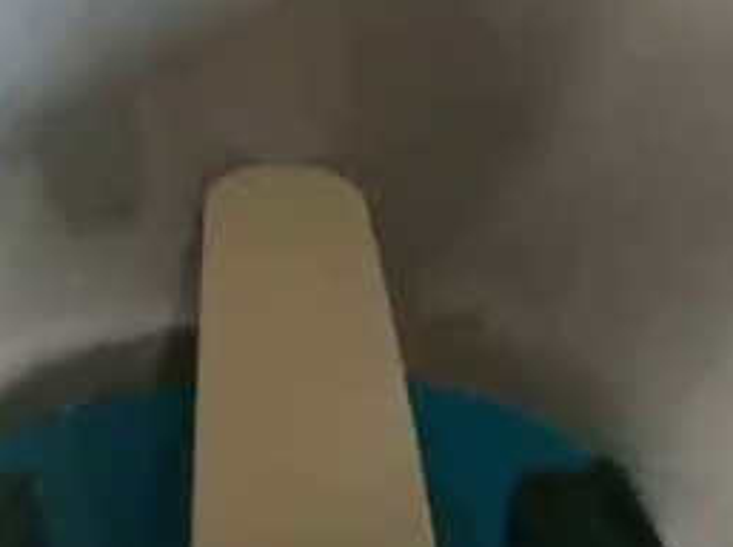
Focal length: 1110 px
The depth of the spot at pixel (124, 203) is 0.222 metres.
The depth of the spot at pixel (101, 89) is 0.202 metres.
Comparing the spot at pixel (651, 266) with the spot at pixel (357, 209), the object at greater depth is the spot at pixel (651, 266).
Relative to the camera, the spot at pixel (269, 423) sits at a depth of 0.160 metres.
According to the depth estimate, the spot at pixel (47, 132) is 0.208 metres from the camera.
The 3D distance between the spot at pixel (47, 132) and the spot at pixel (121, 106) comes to 0.015 metres.
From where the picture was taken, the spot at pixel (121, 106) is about 0.206 metres away.
